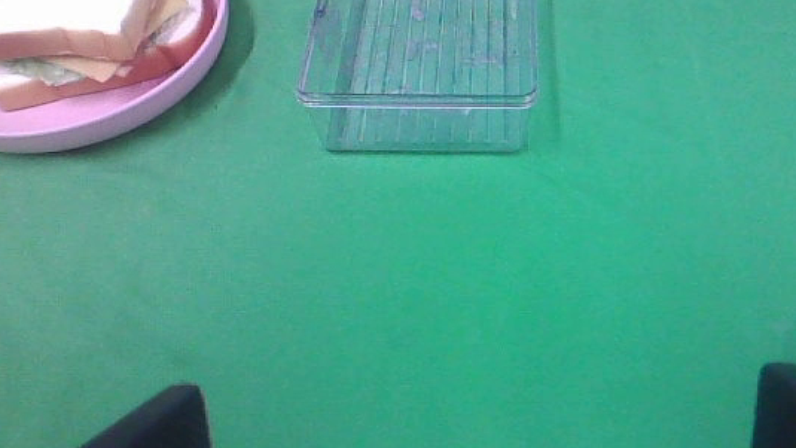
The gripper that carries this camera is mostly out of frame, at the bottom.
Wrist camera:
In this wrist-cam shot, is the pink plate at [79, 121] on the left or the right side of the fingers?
From what I can see, left.

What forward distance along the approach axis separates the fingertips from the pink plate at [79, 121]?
About 0.322m along the axis.

